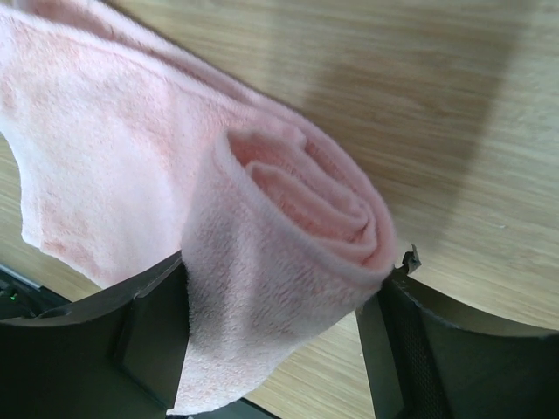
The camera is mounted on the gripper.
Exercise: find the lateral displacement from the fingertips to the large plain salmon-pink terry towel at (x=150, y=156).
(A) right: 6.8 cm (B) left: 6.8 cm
B
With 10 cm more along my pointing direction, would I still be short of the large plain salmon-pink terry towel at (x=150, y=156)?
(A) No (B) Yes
A
